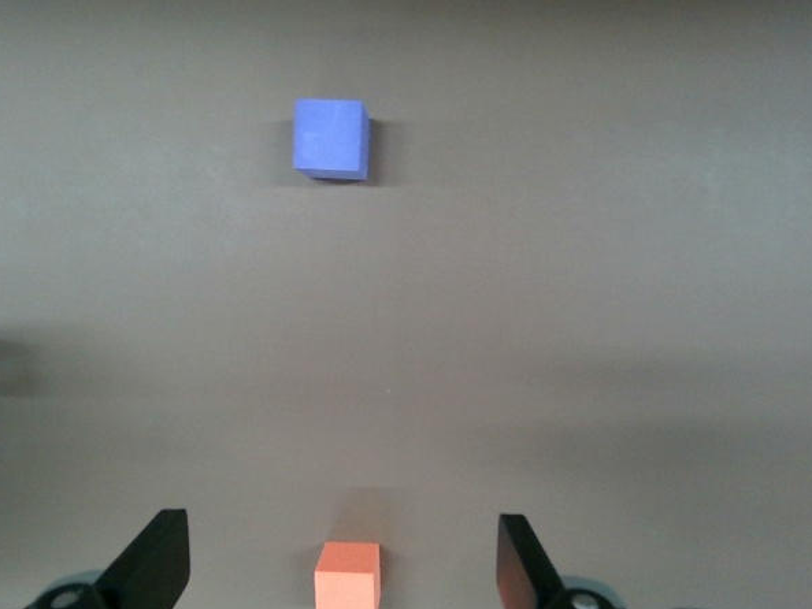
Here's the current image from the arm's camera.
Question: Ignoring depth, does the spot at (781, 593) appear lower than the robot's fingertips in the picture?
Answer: yes

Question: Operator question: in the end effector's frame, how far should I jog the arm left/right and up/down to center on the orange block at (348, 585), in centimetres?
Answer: 2.0 to the left; 23.6 down

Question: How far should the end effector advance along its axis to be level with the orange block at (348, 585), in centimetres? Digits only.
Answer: 34.0

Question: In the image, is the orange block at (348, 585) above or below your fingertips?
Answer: below

